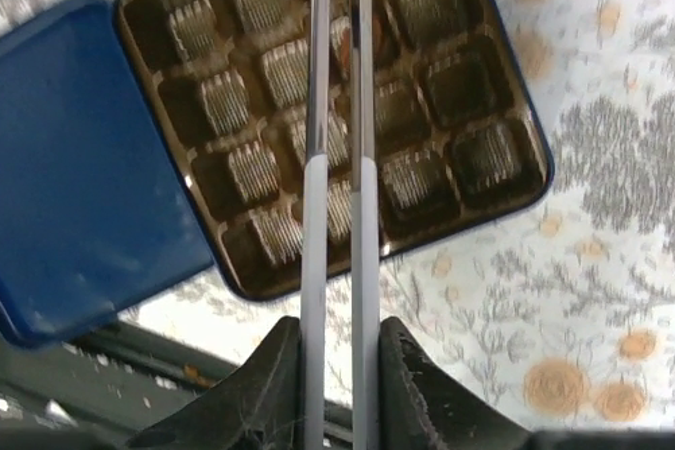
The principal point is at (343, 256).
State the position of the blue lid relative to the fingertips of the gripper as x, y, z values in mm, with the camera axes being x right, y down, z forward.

-206, -89, 232

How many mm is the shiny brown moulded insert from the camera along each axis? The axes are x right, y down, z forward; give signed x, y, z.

-71, -131, 318

